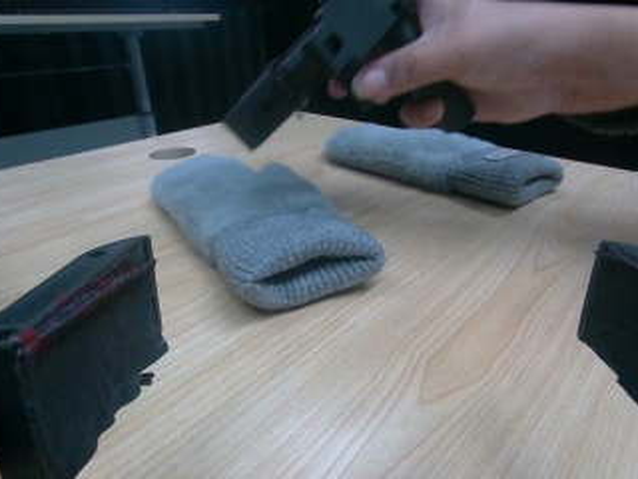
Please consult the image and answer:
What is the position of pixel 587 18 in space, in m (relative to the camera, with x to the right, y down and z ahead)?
(0.132, -0.108, 0.208)

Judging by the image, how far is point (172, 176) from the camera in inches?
13.06

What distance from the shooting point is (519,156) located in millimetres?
340

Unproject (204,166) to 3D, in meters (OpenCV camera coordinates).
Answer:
(-0.088, -0.056, 0.334)

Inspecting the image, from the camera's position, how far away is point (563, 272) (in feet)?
0.81

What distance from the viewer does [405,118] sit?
27.8 centimetres

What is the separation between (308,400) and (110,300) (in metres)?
0.11

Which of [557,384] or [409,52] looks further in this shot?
[409,52]

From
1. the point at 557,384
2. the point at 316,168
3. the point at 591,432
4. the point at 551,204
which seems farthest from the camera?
the point at 316,168

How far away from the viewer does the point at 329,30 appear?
21.6 cm

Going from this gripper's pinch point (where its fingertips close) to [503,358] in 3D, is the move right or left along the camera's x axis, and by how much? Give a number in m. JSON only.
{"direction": "right", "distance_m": 0.068}

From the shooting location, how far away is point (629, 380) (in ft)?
0.26

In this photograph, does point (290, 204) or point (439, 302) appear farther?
point (290, 204)

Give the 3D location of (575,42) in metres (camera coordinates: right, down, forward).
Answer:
(0.127, -0.098, 0.210)

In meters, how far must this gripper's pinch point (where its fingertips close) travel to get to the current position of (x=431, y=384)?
0.09

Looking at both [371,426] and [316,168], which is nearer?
[371,426]

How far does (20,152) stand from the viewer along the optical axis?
57.09 inches

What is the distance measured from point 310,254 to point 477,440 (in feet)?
0.35

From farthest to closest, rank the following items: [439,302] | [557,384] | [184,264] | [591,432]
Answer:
[184,264] > [439,302] > [557,384] > [591,432]

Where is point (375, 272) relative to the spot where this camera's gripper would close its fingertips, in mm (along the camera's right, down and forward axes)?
(18, 10, 118)

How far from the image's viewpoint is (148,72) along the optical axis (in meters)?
1.49

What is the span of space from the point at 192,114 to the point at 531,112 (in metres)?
1.52

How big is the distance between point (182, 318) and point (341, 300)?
0.269ft

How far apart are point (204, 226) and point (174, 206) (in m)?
0.06

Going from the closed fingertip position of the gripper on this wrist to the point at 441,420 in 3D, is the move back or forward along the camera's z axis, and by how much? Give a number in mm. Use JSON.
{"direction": "forward", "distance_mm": 45}

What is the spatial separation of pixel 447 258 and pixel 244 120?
14.5 centimetres

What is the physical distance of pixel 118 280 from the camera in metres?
0.08
